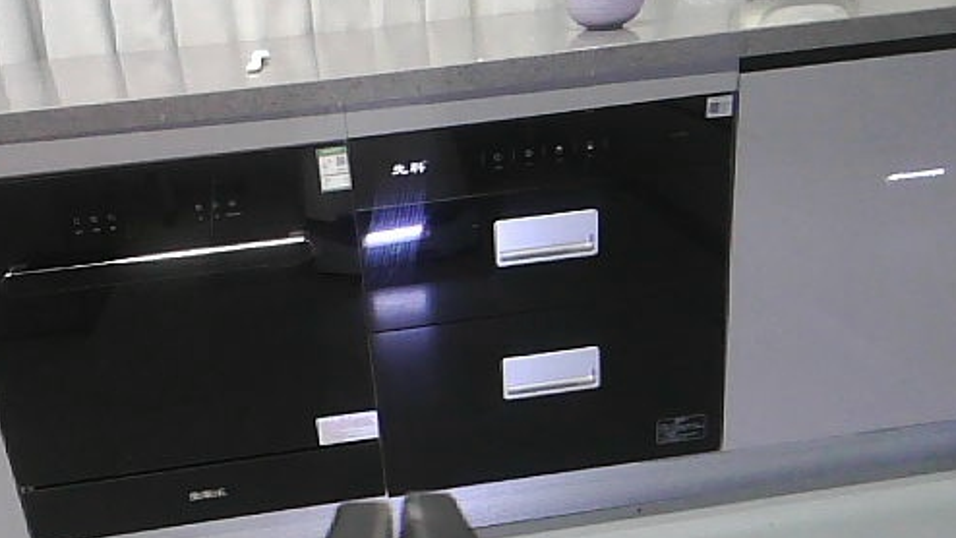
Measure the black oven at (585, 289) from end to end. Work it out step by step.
Physical span ~ 57.6 cm
Edges: (368, 315), (726, 273)
Apparent span = sqrt((726 - 368)**2 + (315 - 273)**2) = 360 px
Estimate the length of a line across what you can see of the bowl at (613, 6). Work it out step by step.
Physical span ~ 11.2 cm
Edges: (567, 6), (641, 6)
Apparent span = 641 - 567 = 74 px
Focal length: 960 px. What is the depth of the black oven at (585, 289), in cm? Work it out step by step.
Distance from the camera = focal length * physical span / apparent span = 960 * 57.6 / 360 = 153.6 cm
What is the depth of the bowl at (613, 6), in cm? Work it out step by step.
Distance from the camera = focal length * physical span / apparent span = 960 * 11.2 / 74 = 145.3 cm
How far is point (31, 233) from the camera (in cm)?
138.2
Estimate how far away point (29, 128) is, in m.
1.32
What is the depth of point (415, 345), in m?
1.53
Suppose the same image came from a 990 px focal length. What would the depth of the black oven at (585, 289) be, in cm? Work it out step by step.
Distance from the camera = focal length * physical span / apparent span = 990 * 57.6 / 360 = 158.4 cm
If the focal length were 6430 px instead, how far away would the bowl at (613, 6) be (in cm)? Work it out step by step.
Distance from the camera = focal length * physical span / apparent span = 6430 * 11.2 / 74 = 973.2 cm
